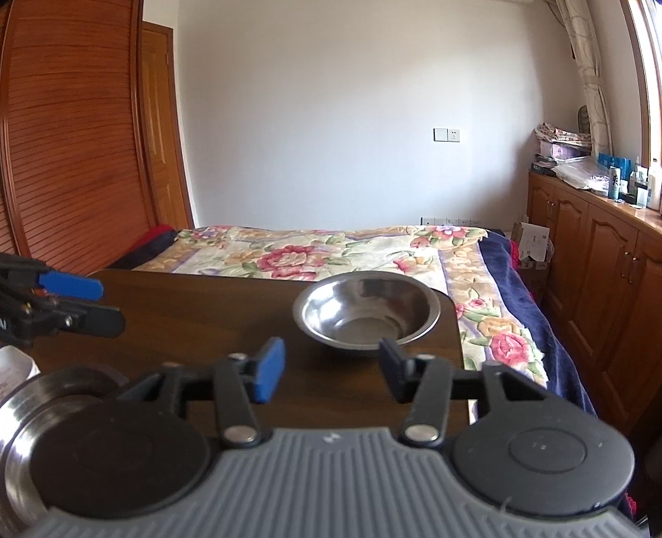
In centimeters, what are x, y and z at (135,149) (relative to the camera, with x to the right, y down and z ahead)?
(-89.0, -54.2, 111.3)

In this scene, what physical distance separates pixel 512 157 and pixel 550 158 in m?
0.307

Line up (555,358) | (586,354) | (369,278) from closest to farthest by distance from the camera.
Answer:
1. (369,278)
2. (555,358)
3. (586,354)

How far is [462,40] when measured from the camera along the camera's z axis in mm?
1420

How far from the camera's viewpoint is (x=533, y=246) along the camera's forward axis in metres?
1.535

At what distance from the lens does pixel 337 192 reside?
2050 mm

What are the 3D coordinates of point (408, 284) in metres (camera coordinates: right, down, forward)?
(0.076, 0.015, 0.296)

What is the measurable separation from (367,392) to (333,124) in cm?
194.5

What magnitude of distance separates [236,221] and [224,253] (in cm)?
114.2

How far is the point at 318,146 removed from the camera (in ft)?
6.384

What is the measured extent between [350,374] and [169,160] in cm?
232.4

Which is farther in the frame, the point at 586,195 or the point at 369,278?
the point at 586,195

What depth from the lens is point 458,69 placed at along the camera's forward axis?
1.519 meters

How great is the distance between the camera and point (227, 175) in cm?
217.0

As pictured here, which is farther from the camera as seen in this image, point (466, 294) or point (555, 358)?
point (466, 294)

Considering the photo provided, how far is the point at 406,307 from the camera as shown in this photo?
0.287 meters

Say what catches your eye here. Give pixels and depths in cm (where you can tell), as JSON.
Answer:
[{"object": "table", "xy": [198, 306], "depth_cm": 36.2}, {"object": "steel plate", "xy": [22, 419]}, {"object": "bed", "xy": [331, 252], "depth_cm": 119.8}, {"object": "steel bowl", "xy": [366, 308], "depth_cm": 30.9}]

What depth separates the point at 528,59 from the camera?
1.333 meters
